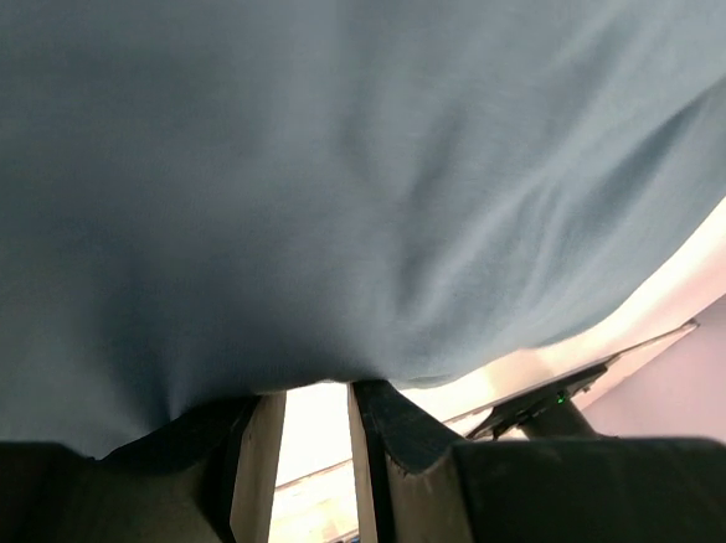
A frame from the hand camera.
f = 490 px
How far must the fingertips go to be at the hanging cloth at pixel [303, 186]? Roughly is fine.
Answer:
7 cm
